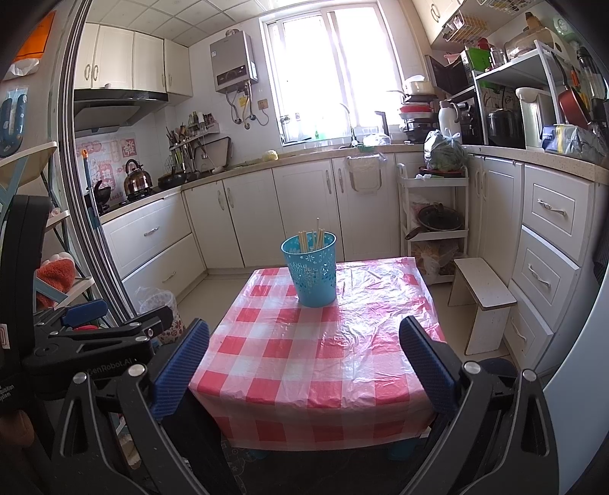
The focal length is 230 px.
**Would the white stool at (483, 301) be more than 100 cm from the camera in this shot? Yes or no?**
no

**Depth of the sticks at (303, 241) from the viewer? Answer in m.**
Maybe 0.611 m.

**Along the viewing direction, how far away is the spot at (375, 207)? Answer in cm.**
Looks like 133.5 cm.

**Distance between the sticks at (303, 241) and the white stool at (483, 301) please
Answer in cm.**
The distance is about 68.4 cm.

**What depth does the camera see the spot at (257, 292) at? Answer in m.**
It's about 0.683 m away.

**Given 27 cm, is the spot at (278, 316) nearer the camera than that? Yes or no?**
no

